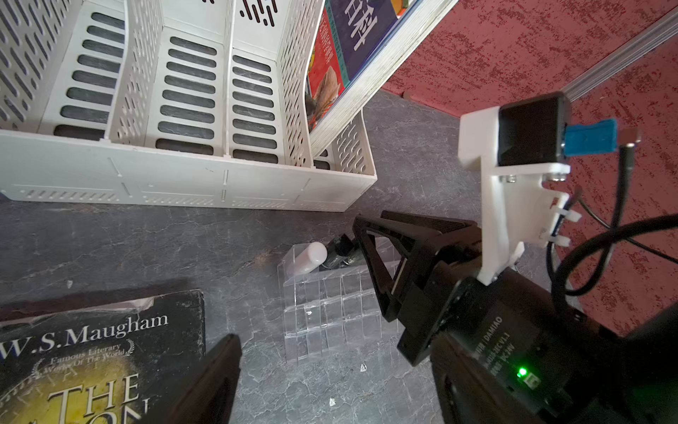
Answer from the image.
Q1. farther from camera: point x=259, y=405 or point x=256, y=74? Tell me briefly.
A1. Point x=256, y=74 is further away.

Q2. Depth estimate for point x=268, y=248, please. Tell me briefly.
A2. 28.1 cm, roughly.

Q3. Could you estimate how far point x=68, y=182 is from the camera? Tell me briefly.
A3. The depth is 19.4 cm.

